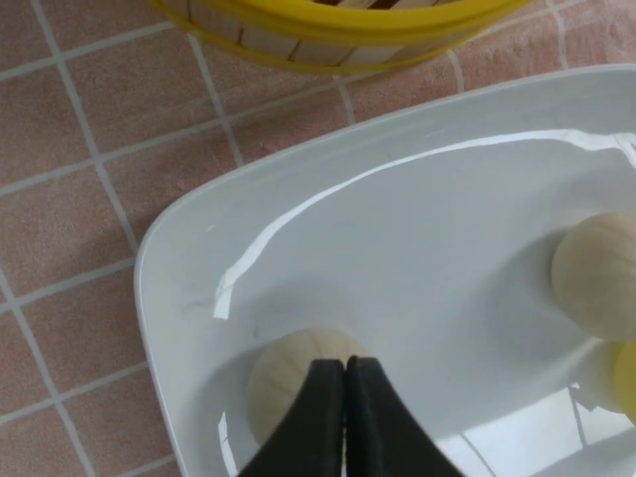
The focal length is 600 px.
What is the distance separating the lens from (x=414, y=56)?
0.225 metres

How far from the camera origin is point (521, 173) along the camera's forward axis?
0.810 ft

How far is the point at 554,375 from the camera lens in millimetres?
260

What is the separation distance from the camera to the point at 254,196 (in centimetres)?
22.2

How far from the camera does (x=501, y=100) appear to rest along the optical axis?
23.2cm

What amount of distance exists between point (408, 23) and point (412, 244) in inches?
3.68

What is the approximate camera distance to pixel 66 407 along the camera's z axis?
0.230 meters

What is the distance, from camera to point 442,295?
247 millimetres

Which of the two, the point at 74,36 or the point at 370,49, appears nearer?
the point at 370,49

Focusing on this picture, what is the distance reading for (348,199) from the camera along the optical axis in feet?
0.768

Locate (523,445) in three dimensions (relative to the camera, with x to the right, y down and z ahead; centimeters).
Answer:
(9.0, 9.1, 26.1)

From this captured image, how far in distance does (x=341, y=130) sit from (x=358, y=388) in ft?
0.444

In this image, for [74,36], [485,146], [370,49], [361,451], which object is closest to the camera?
[361,451]

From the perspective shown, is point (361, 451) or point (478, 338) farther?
point (478, 338)

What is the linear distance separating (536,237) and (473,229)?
0.029 m

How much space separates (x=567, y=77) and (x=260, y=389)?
6.48 inches

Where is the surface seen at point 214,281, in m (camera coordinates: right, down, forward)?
(-0.039, 0.016, 0.225)

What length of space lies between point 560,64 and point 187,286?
177mm

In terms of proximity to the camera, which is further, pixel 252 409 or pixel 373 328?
pixel 373 328

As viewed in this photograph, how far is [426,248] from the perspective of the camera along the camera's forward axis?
0.243 meters

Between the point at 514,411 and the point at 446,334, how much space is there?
48 mm

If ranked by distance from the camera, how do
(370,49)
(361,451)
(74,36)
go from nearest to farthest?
(361,451) < (370,49) < (74,36)

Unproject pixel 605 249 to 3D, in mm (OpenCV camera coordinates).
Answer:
(107, 4, 224)
